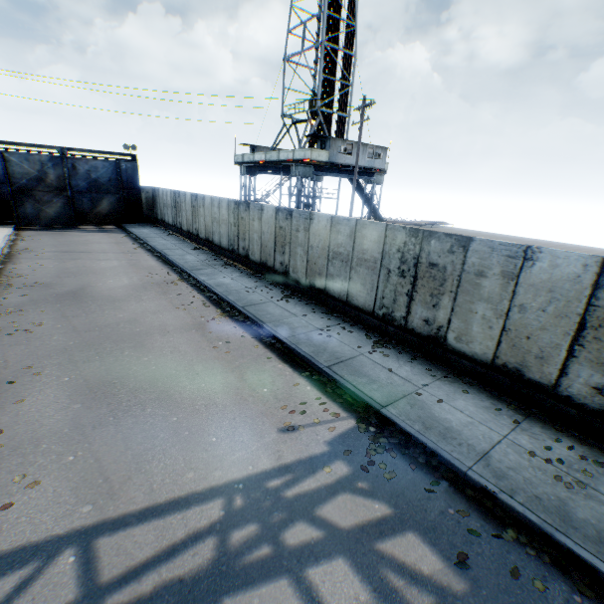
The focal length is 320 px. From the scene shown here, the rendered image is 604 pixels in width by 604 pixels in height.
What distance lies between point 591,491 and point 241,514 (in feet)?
18.3

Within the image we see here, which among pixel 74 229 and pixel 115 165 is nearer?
pixel 74 229

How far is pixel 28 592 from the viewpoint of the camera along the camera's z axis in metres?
3.52

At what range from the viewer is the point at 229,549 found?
162 inches

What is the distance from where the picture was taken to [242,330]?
10277 millimetres

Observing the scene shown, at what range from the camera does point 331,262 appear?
11.6m

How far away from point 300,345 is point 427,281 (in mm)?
3938

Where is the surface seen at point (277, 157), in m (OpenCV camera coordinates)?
(-2.20, -12.60, 27.81)

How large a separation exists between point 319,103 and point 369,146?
572cm

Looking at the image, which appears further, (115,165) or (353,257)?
(115,165)

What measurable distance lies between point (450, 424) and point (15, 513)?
7.29 metres

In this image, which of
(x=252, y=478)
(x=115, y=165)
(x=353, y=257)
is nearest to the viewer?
(x=252, y=478)

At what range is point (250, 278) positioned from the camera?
1536cm

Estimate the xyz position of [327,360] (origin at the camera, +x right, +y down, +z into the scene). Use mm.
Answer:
(681, 1562, 8486)

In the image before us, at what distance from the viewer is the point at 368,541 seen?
436cm

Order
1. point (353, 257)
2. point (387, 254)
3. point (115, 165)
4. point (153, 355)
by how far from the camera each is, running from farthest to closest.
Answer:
point (115, 165)
point (353, 257)
point (387, 254)
point (153, 355)

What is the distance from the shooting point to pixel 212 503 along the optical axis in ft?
15.4

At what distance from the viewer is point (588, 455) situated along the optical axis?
5956 mm

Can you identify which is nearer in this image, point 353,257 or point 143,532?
point 143,532

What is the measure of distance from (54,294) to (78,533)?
1094cm

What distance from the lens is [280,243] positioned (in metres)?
14.1

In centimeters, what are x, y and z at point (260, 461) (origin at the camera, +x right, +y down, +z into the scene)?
(-73, 276, 548)

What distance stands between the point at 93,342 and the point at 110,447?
4432 mm
